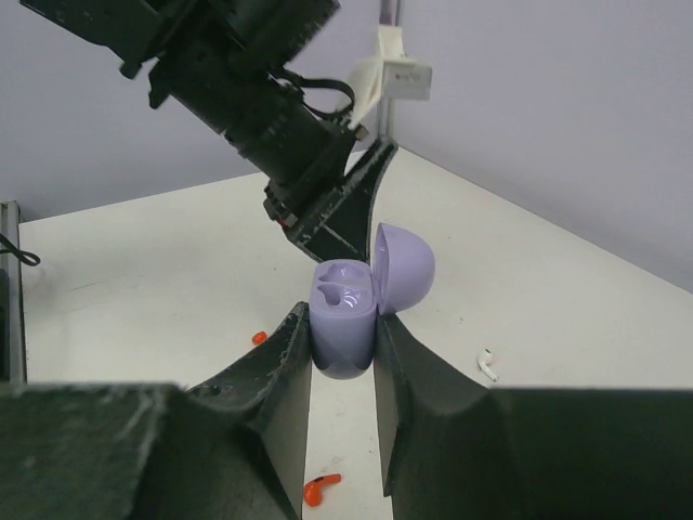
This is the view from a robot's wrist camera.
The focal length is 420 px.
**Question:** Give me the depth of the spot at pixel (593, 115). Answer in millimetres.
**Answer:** The spot at pixel (593, 115) sits 585 millimetres from the camera.

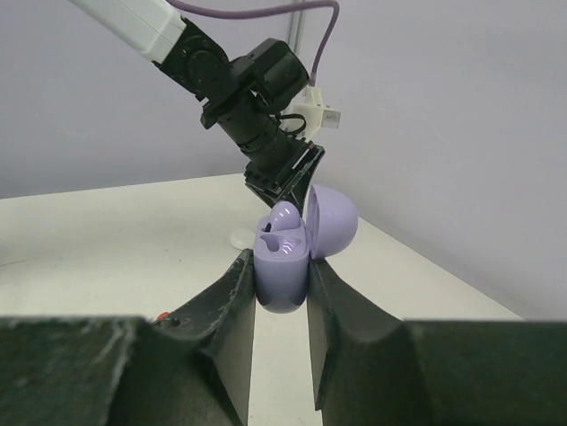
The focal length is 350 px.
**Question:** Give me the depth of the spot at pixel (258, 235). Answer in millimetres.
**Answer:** The spot at pixel (258, 235) sits 137 millimetres from the camera.

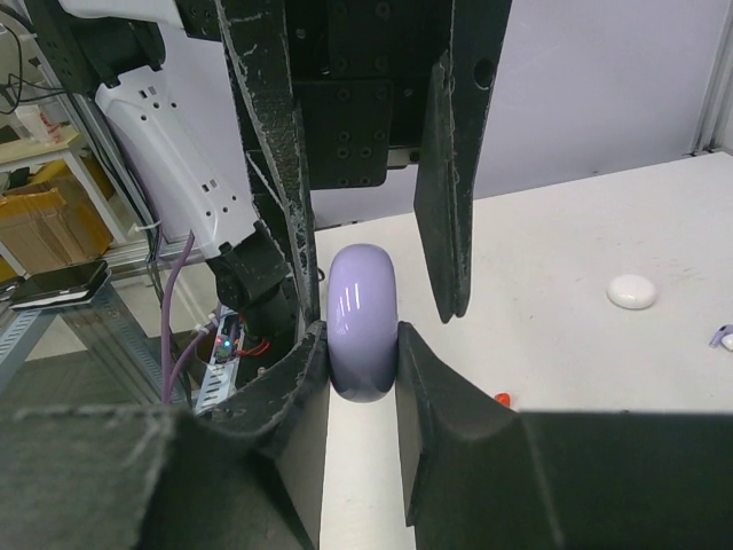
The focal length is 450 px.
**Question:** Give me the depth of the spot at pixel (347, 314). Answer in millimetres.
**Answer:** The spot at pixel (347, 314) sits 122 millimetres from the camera.

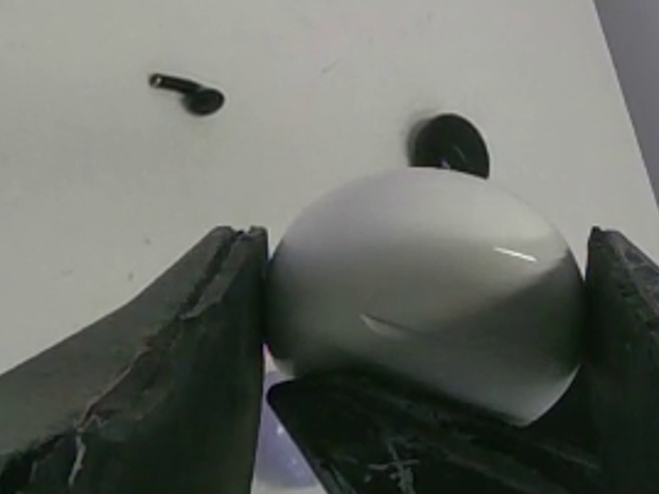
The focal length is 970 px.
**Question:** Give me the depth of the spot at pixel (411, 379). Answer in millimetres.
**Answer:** The spot at pixel (411, 379) sits 141 millimetres from the camera.

